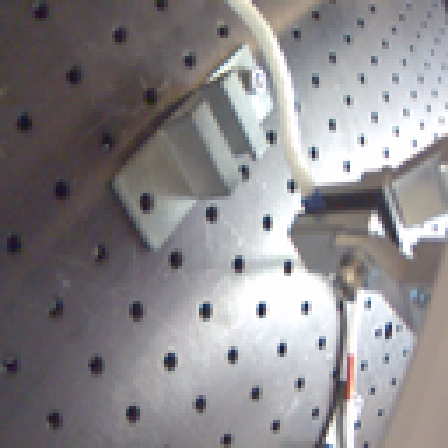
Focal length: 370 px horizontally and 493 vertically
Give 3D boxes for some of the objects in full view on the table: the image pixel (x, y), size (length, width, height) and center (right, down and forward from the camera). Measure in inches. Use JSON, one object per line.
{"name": "grey metal bracket", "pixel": [194, 155], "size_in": [3.4, 1.2, 1.1], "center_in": [-0.2, -1.2, 6.1]}

